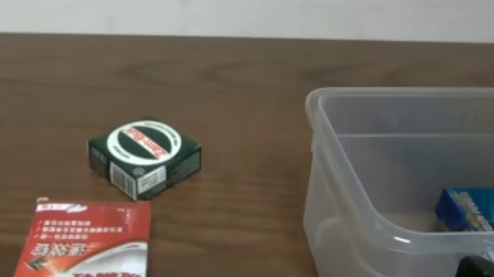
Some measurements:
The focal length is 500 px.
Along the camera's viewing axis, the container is 33.1cm out.
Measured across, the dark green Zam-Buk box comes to 6.9cm.
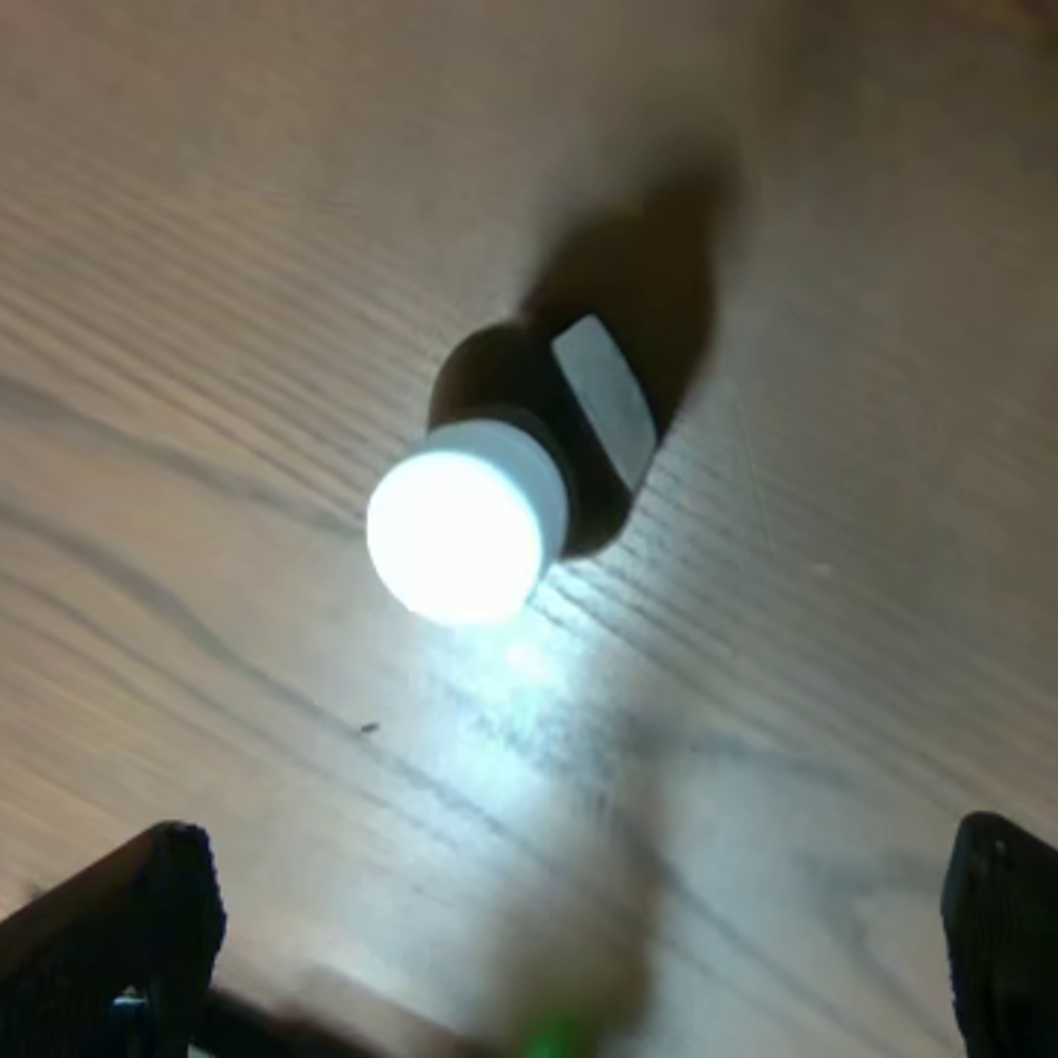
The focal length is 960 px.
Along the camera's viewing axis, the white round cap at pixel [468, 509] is 14.3cm out.
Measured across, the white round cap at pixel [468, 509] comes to 2.8cm.
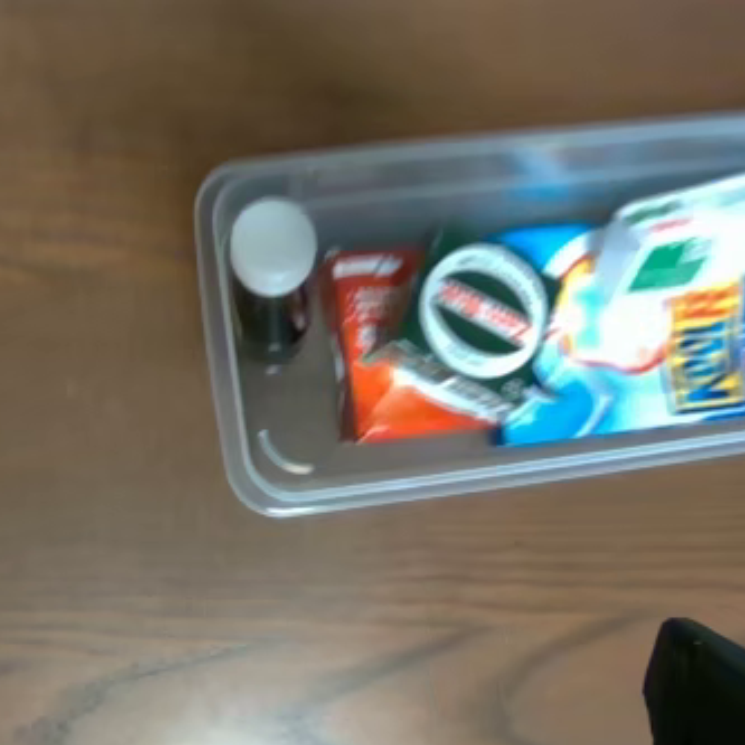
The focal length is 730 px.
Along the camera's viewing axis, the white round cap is 24.7cm out.
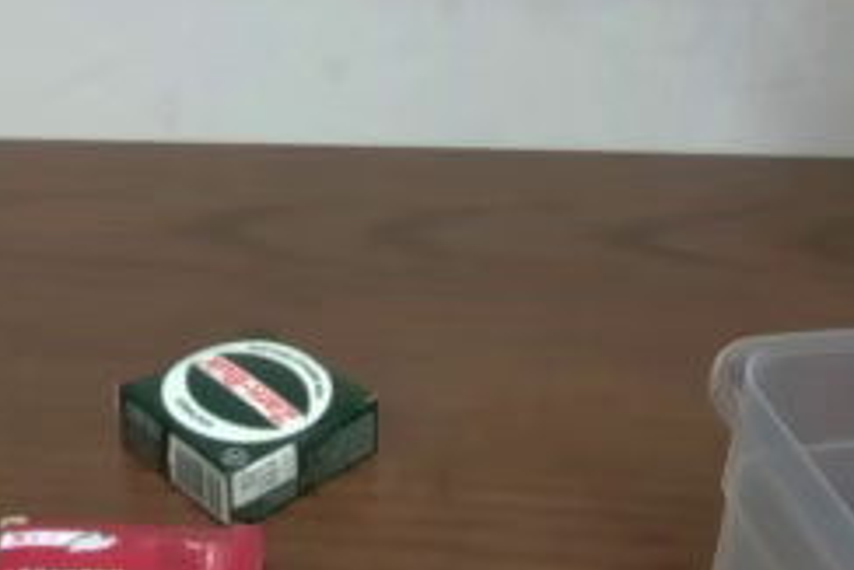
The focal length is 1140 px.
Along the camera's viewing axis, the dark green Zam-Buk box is 36.3cm out.
